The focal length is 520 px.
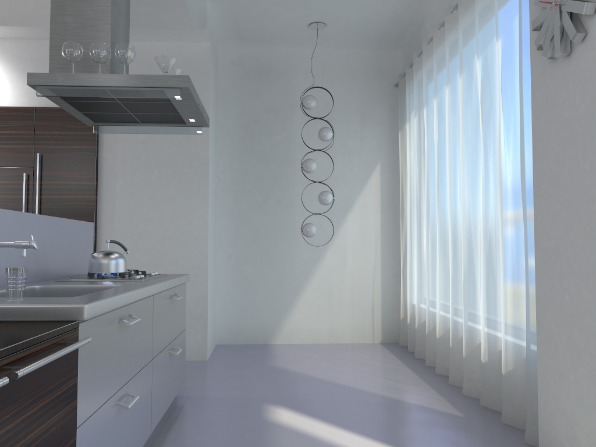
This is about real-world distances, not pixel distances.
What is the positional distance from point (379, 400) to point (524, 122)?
2.15 meters

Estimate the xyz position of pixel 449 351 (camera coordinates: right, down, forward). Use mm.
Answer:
(1290, 1096, 4409)

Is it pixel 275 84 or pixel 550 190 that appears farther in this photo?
pixel 275 84

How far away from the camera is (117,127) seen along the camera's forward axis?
389cm

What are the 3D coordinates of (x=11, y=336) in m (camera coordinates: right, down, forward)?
(-0.80, 0.31, 1.43)

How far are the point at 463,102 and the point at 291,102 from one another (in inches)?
104

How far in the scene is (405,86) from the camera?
585 cm

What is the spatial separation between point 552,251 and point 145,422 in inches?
89.2

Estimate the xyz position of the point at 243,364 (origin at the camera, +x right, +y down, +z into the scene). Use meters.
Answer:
(-0.52, 1.35, 4.93)

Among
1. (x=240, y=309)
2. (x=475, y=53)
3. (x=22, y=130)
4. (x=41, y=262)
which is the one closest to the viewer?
(x=41, y=262)

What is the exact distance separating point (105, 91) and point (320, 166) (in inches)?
136

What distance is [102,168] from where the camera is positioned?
16.9 feet

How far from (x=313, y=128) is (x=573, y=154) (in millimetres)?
3968

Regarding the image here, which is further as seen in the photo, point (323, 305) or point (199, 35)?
point (323, 305)

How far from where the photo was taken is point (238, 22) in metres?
5.48

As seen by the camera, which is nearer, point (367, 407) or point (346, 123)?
point (367, 407)

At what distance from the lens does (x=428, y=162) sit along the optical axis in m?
4.85

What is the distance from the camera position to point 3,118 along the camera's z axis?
5064 mm

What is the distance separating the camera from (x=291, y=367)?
480 centimetres

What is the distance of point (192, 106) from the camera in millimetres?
3381

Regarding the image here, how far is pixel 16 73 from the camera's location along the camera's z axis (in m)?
5.15

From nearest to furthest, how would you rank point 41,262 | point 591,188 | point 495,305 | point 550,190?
point 591,188 < point 550,190 < point 41,262 < point 495,305

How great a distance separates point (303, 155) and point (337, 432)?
367 centimetres
